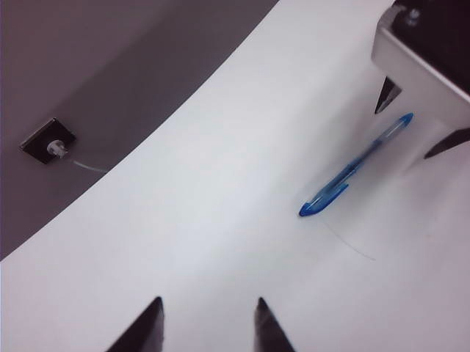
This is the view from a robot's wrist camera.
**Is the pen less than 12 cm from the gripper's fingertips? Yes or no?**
No

